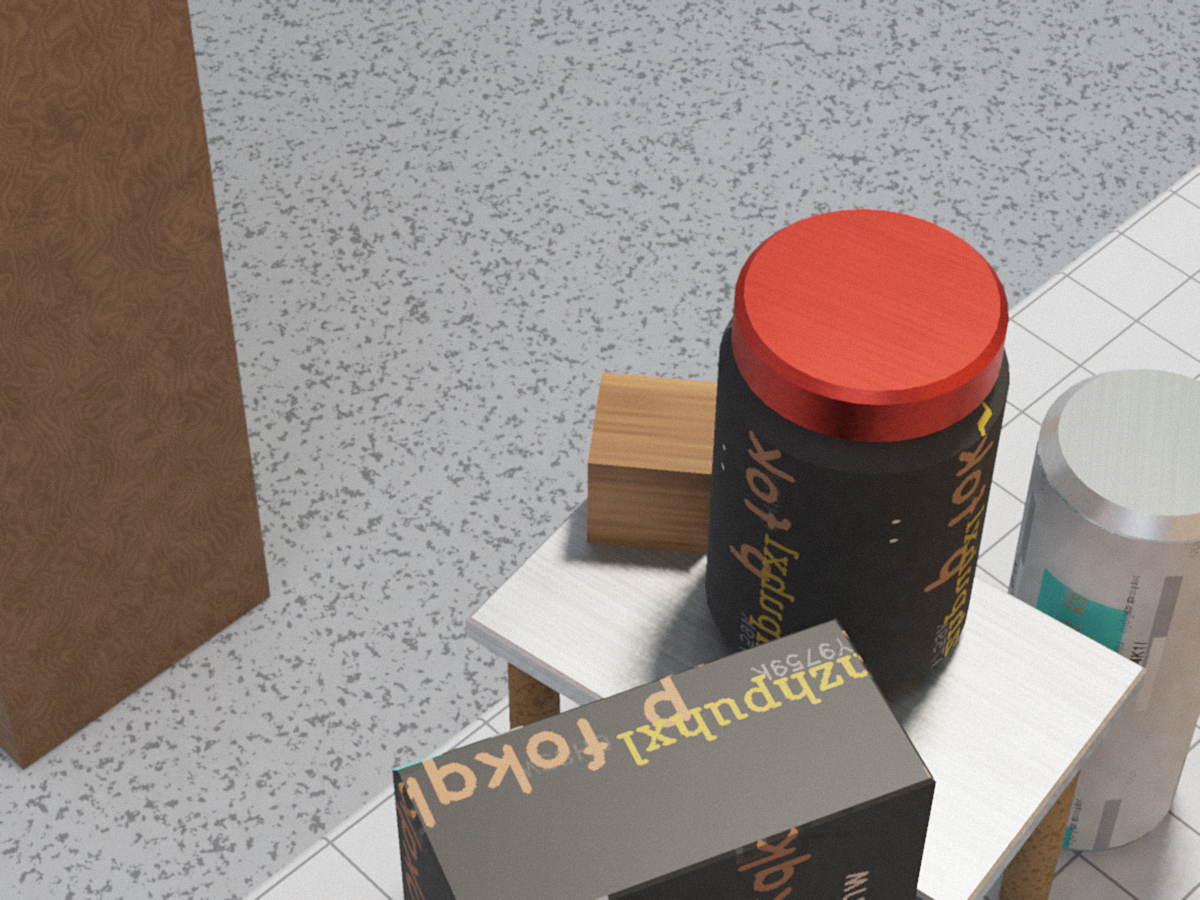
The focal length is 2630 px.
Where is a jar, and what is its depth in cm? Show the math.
Position in the image: (856, 437)
Edge pixels: (715, 419), (993, 469)
Span in the image = √((993 − 715)² + (469 − 419)²) = 282 px
Physical span ≈ 5.9 cm
Distance = focal length × physical span / span in the image = 2630 × 5.9 / 282 = 55.0 cm
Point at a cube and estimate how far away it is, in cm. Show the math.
Position in the image: (651, 463)
Edge pixels: (644, 547), (658, 377)
Span in the image = √((658 − 644)² + (547 − 377)²) = 171 px
Physical span ≈ 4.0 cm
Distance = focal length × physical span / span in the image = 2630 × 4.0 / 171 = 61.5 cm
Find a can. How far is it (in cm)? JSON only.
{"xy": [1122, 578], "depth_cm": 59.8}
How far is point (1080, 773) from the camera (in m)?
0.655
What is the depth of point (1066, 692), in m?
0.594
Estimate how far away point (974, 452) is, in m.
0.538
